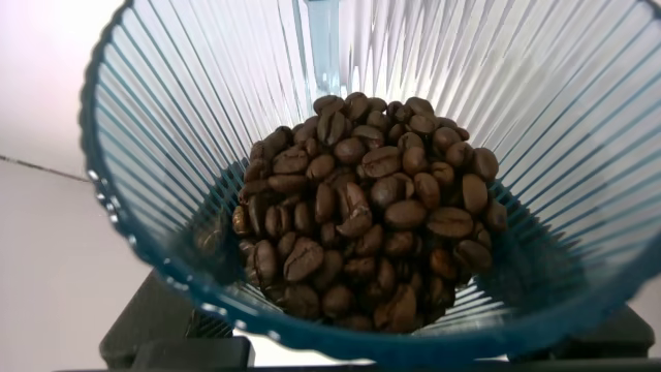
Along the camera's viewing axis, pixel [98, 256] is 39.8 centimeters out.
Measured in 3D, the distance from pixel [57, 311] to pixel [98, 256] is 7.3 centimeters.
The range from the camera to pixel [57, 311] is 34.0 centimeters.
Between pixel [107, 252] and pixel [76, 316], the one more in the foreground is pixel [76, 316].
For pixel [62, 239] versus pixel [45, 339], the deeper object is pixel [62, 239].
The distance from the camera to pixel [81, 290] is 36.5 centimeters.
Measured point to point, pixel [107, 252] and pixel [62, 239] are 4.9 centimeters apart.
